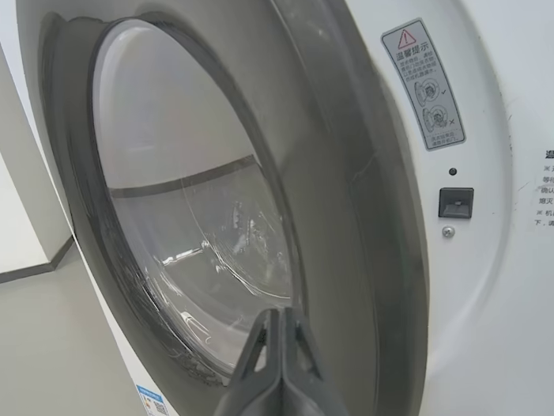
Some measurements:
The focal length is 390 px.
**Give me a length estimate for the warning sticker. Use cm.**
7.9 cm

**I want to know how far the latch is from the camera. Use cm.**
25.9 cm

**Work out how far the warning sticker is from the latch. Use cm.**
8.0 cm

